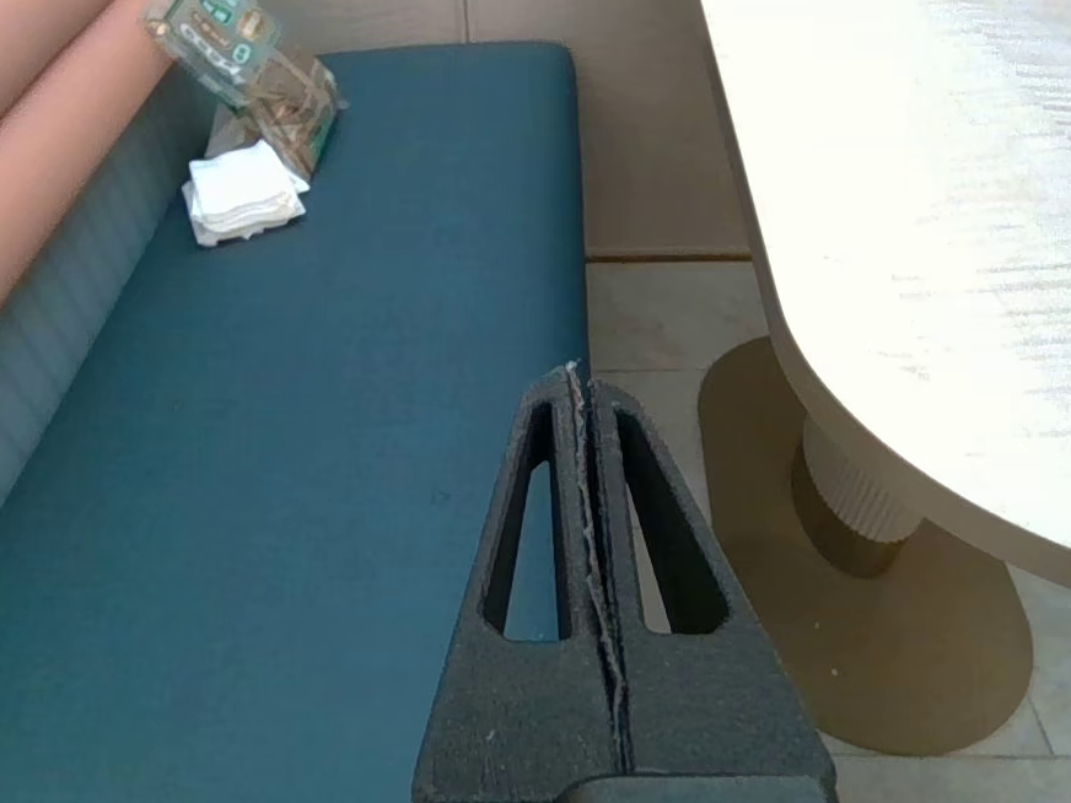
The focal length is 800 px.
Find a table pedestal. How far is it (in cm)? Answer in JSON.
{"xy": [888, 607], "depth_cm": 108.9}
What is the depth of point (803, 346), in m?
0.362
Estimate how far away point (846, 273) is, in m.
0.395
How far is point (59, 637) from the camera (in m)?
0.650
